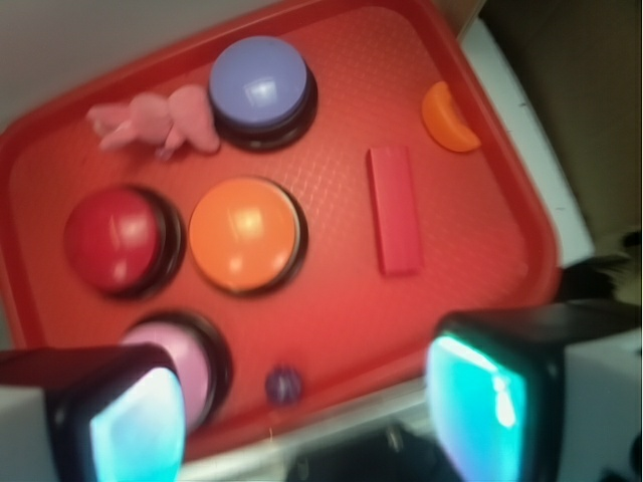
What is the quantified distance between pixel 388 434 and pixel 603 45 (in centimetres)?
28.8

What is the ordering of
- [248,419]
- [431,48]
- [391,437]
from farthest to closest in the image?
[431,48], [248,419], [391,437]

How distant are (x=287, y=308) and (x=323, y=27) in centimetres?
23.2

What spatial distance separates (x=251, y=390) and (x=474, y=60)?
0.32 m

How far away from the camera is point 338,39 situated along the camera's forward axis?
0.27 meters

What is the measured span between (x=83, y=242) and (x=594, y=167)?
0.37m

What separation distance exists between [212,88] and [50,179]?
0.16 meters

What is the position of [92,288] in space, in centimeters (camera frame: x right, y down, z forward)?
(-16.3, 3.3, 24.7)

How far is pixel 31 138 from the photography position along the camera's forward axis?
267mm

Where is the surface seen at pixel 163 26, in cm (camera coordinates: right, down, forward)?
(-11.3, -17.5, 25.1)

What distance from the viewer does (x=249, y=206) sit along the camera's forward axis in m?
0.22

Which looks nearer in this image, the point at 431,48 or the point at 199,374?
the point at 199,374

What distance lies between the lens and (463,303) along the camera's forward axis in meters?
0.24

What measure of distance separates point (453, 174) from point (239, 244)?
168mm

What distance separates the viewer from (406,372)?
0.23 meters

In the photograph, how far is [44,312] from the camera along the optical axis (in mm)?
245

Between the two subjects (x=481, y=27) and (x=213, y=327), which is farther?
(x=481, y=27)

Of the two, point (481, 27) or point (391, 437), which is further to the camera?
point (481, 27)

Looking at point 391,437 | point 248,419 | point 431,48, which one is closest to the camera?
point 391,437

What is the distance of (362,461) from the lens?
7.61 inches

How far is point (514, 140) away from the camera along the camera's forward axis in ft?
0.85

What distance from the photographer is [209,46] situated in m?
0.26

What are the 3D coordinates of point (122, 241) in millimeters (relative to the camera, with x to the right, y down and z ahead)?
(-124, -3, 220)
